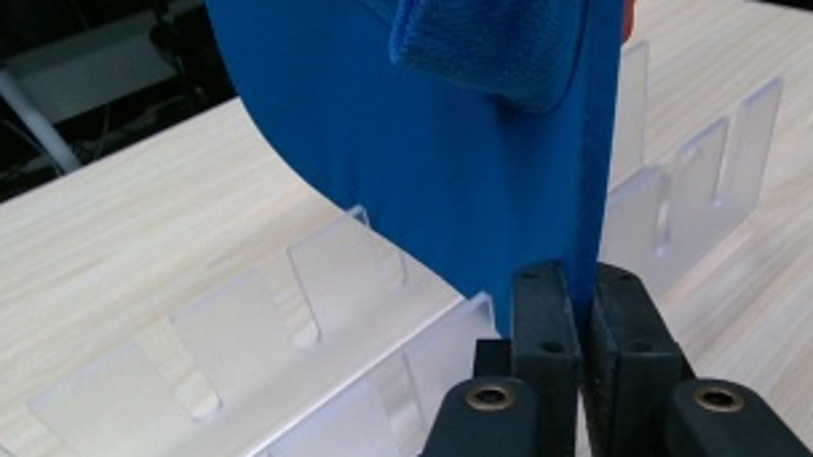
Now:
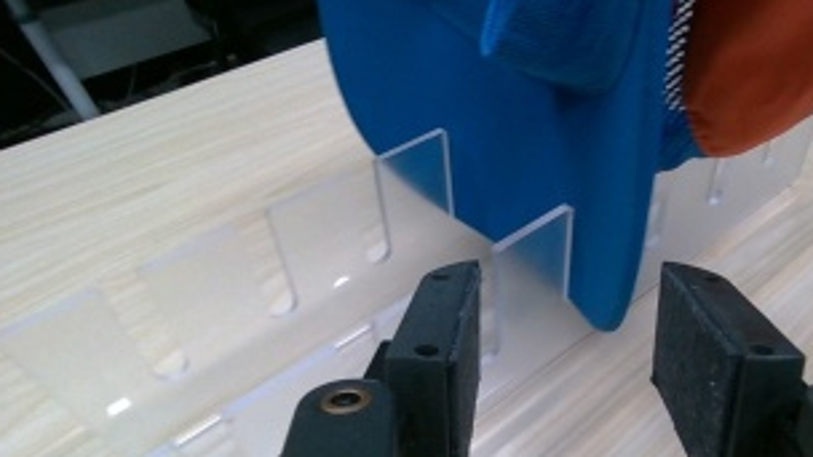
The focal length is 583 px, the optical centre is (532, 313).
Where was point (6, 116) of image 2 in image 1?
out of view
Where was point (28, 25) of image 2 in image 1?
out of view
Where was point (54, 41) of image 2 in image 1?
[23, 87]
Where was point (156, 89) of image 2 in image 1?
[132, 125]
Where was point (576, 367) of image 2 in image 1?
hidden
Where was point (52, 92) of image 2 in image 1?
[26, 137]
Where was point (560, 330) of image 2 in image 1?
hidden
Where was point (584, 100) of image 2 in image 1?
moved
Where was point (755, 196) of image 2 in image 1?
[709, 235]
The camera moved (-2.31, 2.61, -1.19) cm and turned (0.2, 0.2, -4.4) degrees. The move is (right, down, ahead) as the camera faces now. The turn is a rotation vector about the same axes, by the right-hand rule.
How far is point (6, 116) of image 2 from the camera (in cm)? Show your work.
In image 1: out of view, so can't triangulate
Depth ≈ 142.8 cm
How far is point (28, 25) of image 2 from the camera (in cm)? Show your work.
In image 1: out of view, so can't triangulate
Depth ≈ 119.5 cm
